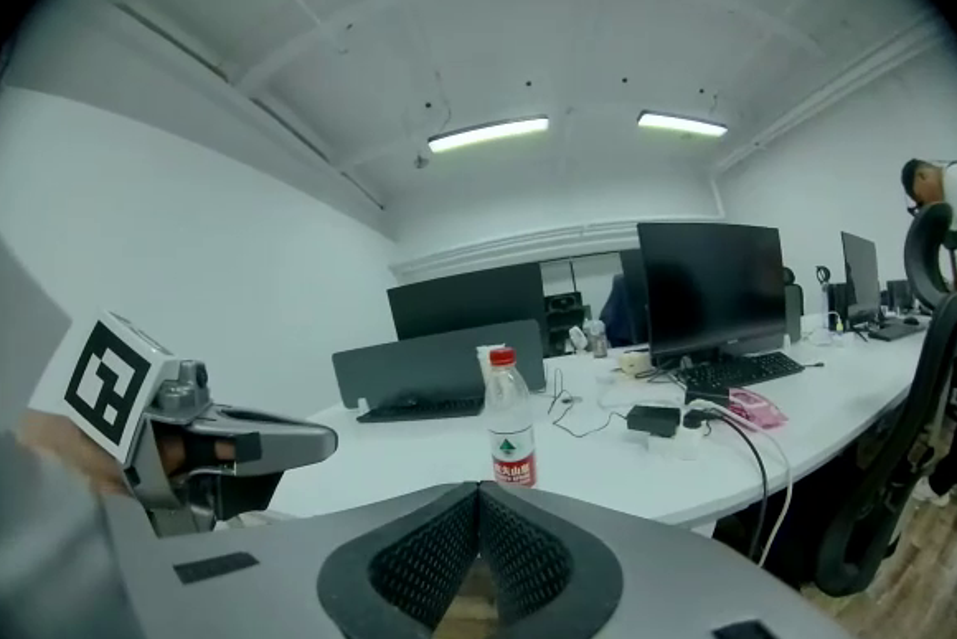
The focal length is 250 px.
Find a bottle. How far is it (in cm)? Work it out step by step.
Pixel: (507, 410)
Edge pixels: (486, 419), (530, 415)
Apparent size = √((530 − 486)² + (419 − 415)²) = 44 px
Physical size ≈ 5.7 cm
Depth = focal length × physical size / apparent size = 250 × 5.7 / 44 = 32.4 cm
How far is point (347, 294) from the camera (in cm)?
231.5
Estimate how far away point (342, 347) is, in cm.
215.3
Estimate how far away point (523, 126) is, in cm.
187.6
